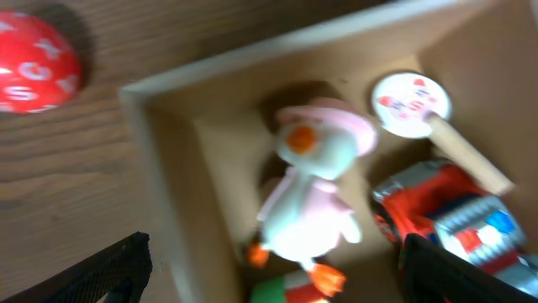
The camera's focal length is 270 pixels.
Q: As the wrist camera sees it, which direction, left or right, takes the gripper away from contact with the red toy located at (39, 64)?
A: right
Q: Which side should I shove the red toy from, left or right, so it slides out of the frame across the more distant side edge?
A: left
